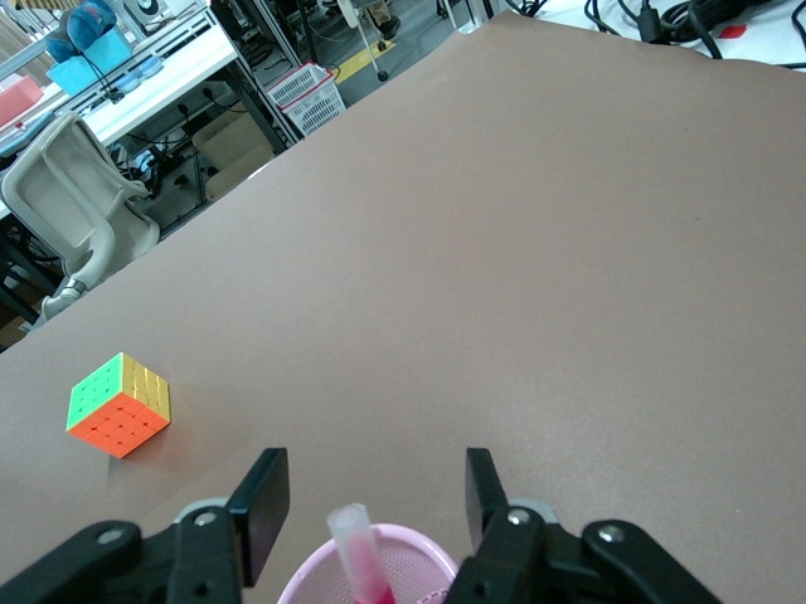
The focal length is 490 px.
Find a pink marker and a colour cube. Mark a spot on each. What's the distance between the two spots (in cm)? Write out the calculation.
Pink marker: at (348, 522), depth ≈ 18.1 cm
Colour cube: at (119, 403), depth ≈ 42.8 cm
Offset across the image ≈ 23.2 cm
Depth offset = 42.8 − 18.1 = 24.7 cm
Total distance = √(offset across the image² + depth offset²) = √(23.2² + 24.7²) = 33.9 cm
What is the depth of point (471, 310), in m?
0.385
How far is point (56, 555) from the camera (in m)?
0.100
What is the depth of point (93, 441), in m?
0.437
